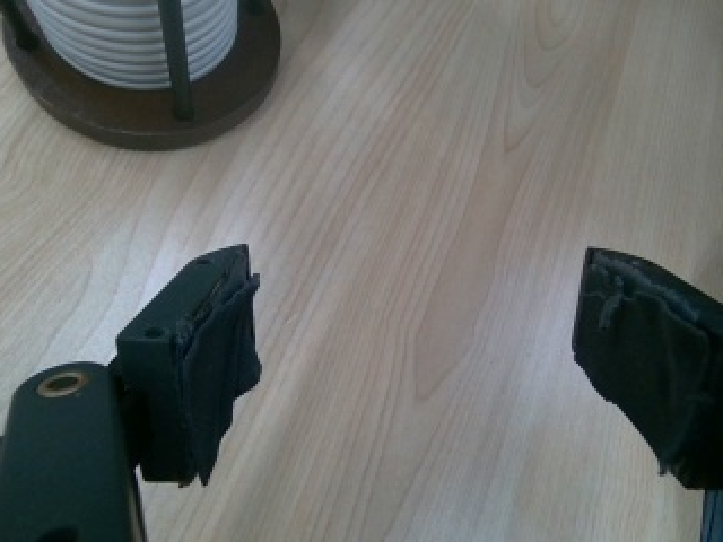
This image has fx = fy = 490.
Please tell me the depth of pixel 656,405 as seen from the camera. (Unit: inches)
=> 3.0 inches
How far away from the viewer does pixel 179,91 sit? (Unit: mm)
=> 176 millimeters
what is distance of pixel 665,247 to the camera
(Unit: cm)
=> 23.8 centimeters
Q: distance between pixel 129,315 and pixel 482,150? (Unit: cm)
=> 16.9 centimeters
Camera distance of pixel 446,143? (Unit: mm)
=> 230 millimeters
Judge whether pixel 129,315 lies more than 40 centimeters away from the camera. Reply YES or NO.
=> NO
